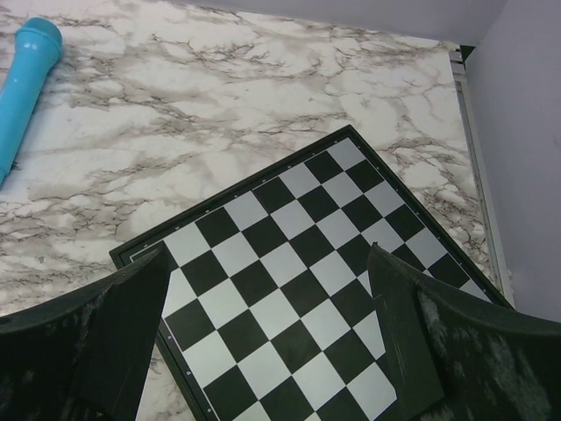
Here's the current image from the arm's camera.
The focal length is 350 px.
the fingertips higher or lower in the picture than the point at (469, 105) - lower
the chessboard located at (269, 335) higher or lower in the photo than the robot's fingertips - lower
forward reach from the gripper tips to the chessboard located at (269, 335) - 4 centimeters
